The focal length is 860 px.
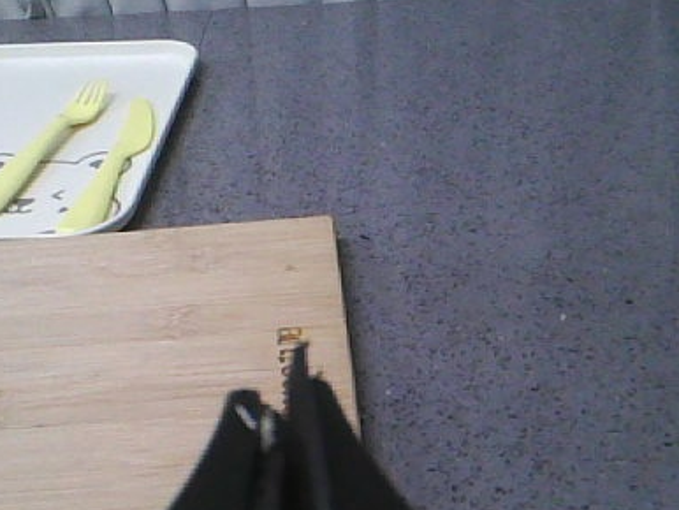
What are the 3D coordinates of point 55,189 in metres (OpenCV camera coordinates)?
(-0.164, -0.038, 0.488)

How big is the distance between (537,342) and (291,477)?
294 mm

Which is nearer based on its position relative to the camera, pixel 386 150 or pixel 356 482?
pixel 356 482

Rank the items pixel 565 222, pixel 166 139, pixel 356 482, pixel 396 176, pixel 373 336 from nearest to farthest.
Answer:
pixel 356 482, pixel 373 336, pixel 565 222, pixel 396 176, pixel 166 139

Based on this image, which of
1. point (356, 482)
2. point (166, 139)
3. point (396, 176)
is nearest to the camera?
point (356, 482)

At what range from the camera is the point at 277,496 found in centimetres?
9.0

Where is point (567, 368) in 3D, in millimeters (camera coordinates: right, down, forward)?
(91, 45, 363)

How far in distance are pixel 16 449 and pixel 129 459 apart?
1.71 inches

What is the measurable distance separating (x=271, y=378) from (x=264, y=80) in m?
0.323

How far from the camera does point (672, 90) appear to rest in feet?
1.857

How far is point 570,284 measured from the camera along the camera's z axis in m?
0.407

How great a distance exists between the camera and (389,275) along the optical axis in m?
0.417

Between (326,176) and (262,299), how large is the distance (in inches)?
5.40

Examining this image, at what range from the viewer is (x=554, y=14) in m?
0.686

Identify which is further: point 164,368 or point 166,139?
point 166,139

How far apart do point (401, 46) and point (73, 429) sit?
42.1cm

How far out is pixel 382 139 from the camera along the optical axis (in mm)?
528

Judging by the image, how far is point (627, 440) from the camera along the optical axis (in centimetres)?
33.1

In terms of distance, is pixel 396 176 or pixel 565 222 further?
pixel 396 176

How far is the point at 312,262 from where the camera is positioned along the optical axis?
15.68 inches

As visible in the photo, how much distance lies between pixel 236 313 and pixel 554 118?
268 mm

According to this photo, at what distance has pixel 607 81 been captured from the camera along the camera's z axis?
58.2cm

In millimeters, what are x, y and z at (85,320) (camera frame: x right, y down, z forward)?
(-110, 29, 369)
